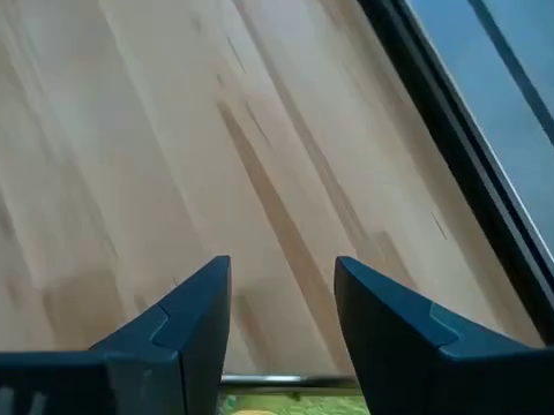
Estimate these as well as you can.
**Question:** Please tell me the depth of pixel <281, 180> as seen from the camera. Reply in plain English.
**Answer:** Pixel <281, 180> lies at roughly 220 millimetres from the camera.

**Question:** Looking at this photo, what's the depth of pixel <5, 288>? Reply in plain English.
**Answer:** The photo places pixel <5, 288> at a depth of 170 millimetres.

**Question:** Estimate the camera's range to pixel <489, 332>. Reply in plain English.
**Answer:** The range from the camera to pixel <489, 332> is 66 millimetres.

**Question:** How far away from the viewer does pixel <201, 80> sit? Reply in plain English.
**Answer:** The distance between the lens and pixel <201, 80> is 216 millimetres.

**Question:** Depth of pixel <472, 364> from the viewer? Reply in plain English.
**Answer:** Pixel <472, 364> sits 52 millimetres from the camera.

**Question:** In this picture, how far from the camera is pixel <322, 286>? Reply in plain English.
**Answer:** The distance between the camera and pixel <322, 286> comes out to 217 millimetres.

